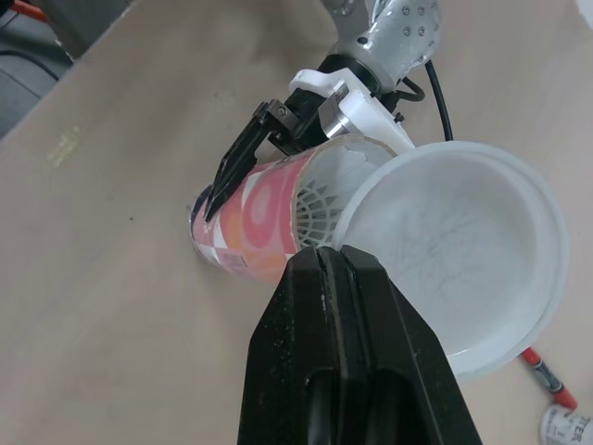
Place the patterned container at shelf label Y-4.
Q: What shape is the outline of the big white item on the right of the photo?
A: Round, like a circle
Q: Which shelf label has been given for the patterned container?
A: The shelf label given is Y-4.
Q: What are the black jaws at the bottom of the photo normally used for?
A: They are normally used for gripping and holding objects.
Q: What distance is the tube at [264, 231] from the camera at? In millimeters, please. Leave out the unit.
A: 160
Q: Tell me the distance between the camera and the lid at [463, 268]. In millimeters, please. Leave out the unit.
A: 117
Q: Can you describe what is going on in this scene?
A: A robot arm at the top holds a pink and orange patterned container on its side above a pale brown surface. Black jaws reach in from the bottom, next to a white circular item. A slim red item and part of a white container with printed letters are at the lower right.
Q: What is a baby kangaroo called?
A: A baby kangaroo is called a joey.
